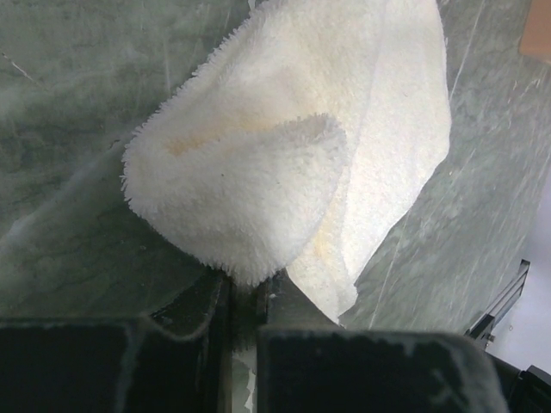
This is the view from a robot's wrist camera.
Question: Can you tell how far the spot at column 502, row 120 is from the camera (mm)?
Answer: That's 356 mm.

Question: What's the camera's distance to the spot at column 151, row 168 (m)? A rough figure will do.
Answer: Somewhere near 0.11 m.

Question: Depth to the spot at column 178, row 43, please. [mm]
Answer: Somewhere near 119 mm.

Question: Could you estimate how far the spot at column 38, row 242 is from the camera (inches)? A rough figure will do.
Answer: It's 4 in away.

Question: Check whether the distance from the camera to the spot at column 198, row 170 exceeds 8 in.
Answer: no

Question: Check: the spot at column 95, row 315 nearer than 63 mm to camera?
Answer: no

